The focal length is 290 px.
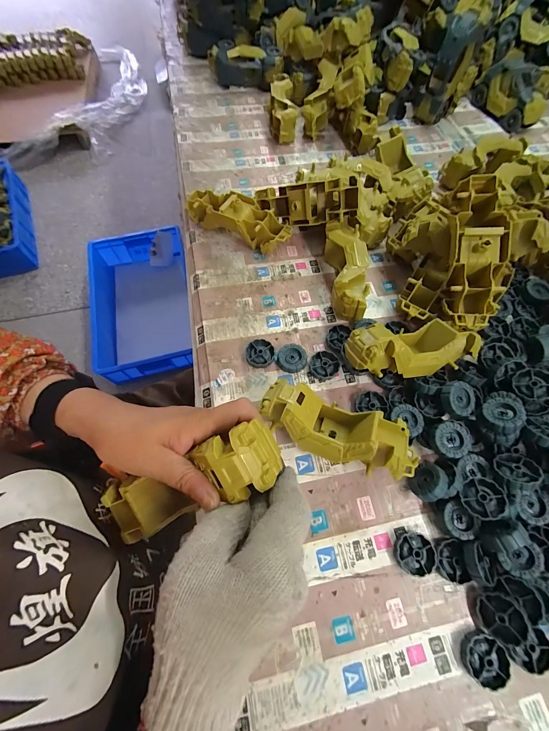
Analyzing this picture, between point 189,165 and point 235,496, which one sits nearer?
point 235,496

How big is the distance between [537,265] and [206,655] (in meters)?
0.623

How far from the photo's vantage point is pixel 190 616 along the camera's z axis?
16.3 cm

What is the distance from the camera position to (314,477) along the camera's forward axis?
1.093 ft

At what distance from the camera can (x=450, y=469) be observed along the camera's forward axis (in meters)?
0.312

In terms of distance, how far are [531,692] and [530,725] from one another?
0.077 ft

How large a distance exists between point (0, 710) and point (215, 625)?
11.2cm

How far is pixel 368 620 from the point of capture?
0.284 meters

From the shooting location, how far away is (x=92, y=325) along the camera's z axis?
1257 mm

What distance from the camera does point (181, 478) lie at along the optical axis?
23.0cm

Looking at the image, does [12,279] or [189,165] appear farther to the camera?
[12,279]

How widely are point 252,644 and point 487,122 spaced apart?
3.290ft

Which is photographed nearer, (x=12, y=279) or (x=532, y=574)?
(x=532, y=574)

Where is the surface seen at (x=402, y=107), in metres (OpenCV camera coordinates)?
(0.296, -0.598, 0.672)

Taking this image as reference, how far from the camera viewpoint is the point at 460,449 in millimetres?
312

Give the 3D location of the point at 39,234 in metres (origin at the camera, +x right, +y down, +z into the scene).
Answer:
(-1.188, -0.663, 1.469)

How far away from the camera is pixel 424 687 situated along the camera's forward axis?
0.874 feet

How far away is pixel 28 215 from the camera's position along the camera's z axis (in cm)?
149.6

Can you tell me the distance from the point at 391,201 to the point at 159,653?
1.925 feet

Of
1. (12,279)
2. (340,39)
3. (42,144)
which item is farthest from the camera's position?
(42,144)

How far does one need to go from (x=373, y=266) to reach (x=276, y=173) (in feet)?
0.956

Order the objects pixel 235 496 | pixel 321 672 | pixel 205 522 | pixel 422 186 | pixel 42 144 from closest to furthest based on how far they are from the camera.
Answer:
pixel 205 522, pixel 235 496, pixel 321 672, pixel 422 186, pixel 42 144

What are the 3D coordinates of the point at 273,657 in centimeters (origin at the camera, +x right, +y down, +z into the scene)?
(-0.1, 27.2, 27.0)
